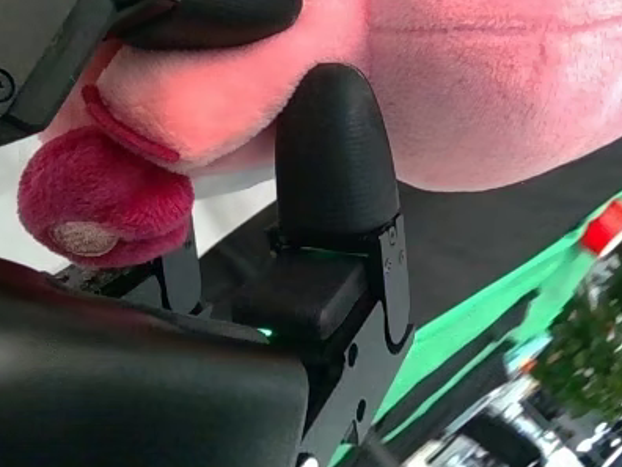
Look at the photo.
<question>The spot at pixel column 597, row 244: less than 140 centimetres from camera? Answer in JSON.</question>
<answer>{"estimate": true}</answer>
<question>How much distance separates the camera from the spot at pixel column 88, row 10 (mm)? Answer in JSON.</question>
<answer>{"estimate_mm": 82}</answer>
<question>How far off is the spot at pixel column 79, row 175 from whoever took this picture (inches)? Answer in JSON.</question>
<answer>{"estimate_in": 4.3}</answer>
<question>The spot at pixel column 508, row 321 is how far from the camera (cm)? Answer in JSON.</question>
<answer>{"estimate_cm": 107.6}</answer>
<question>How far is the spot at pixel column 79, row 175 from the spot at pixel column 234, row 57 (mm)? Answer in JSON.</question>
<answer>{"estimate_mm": 34}</answer>
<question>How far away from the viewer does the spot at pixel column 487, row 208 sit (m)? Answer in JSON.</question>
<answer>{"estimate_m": 0.895}</answer>
